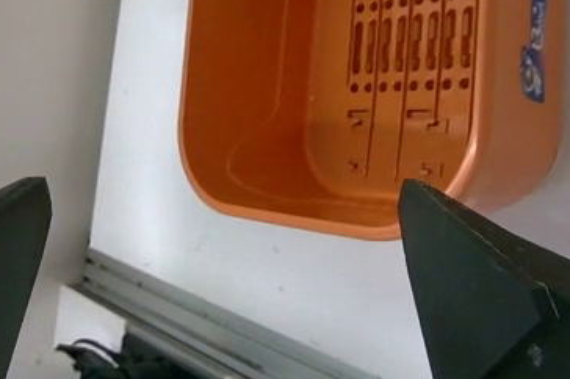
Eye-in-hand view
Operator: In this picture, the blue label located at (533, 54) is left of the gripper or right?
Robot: Right
